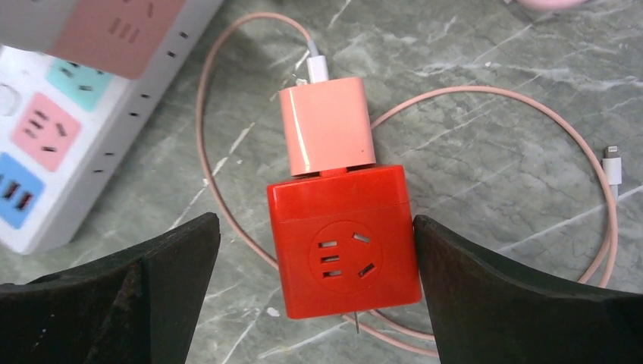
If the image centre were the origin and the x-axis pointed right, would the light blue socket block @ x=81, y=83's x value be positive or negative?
negative
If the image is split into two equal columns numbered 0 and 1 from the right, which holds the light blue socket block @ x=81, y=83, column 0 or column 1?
column 1
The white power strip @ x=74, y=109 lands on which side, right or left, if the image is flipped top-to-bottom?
left
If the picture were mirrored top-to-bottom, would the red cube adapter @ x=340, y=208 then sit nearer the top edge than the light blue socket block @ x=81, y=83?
yes
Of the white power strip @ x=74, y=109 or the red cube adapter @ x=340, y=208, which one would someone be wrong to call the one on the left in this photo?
the red cube adapter
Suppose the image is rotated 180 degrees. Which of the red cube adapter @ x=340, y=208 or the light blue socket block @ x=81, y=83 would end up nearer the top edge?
the red cube adapter
